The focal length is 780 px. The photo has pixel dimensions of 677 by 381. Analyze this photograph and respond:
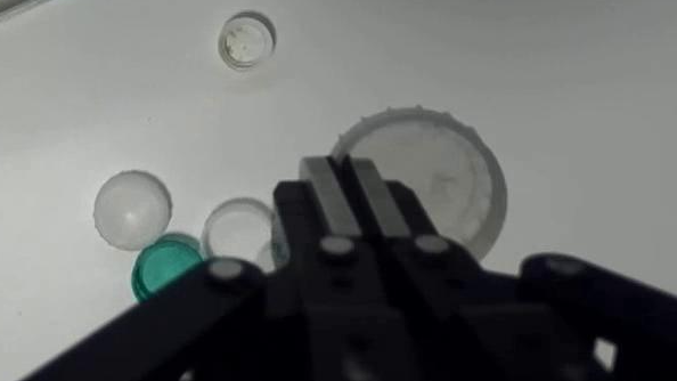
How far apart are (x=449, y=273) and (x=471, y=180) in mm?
75

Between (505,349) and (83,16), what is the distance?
32.6 centimetres

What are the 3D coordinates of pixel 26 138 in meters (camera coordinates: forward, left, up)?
(0.382, 0.160, 0.026)

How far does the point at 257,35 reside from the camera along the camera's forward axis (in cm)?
39.0

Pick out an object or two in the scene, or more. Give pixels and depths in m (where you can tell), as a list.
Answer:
- round clear disc (437,176)
- small white cap (247,41): 0.391 m

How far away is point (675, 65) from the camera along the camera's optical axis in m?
0.433

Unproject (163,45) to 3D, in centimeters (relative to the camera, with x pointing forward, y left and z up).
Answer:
(38.4, 8.8, 7.4)

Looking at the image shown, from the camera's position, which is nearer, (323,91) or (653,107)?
(323,91)

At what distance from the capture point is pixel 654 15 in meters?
0.425

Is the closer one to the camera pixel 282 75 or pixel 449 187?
pixel 449 187

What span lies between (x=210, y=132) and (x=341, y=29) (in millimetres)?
85

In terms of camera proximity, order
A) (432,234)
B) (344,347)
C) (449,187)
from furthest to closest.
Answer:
(449,187), (432,234), (344,347)

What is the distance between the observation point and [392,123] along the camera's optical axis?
194mm

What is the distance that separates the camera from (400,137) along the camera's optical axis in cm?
19.5

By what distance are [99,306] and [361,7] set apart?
0.209m

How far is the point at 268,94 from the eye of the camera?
399 mm

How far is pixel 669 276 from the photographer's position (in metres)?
0.461

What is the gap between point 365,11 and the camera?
398 millimetres
